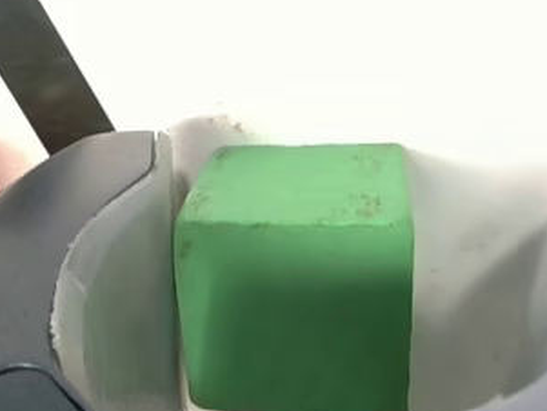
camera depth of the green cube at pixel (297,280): 113 millimeters
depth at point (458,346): 167 millimeters
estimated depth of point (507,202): 153 millimeters
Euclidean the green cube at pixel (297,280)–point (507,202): 60 millimeters
